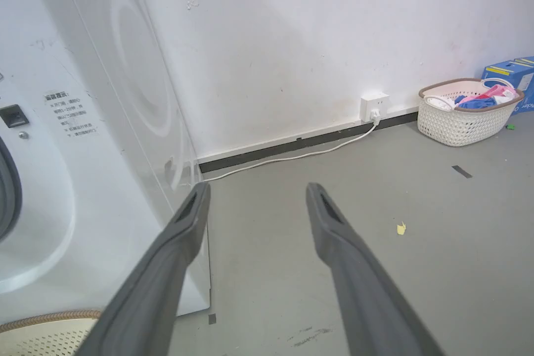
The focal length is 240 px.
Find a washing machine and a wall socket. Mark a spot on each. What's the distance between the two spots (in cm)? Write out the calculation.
Washing machine: at (63, 137), depth ≈ 25.0 cm
Wall socket: at (375, 102), depth ≈ 87.6 cm
Gap in the image plane ≈ 68.6 cm
Depth gap = 87.6 − 25.0 = 62.6 cm
Straight-line distance = √(gap in the image plane² + depth gap²) = √(68.6² + 62.6²) = 92.9 cm
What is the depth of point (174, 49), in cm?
71.0
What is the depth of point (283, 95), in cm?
83.5
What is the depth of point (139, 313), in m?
0.06
